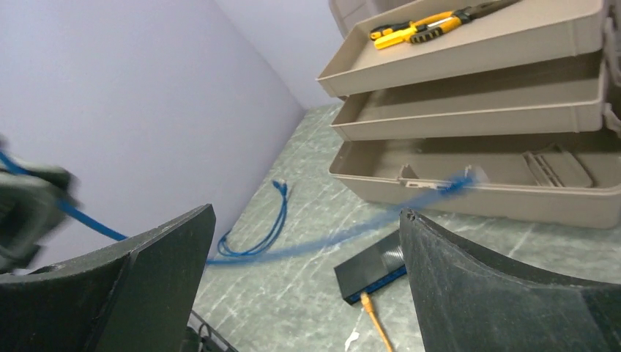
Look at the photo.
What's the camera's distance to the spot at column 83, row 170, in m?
About 0.685 m.
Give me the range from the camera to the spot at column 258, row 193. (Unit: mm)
It's 940 mm away.
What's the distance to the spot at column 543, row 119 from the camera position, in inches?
Close to 14.1 in.
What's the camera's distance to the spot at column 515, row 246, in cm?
Roughly 44.2 cm.
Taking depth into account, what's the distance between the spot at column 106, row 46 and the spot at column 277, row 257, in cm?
About 60.8 cm.
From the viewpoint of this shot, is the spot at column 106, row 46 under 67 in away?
Yes
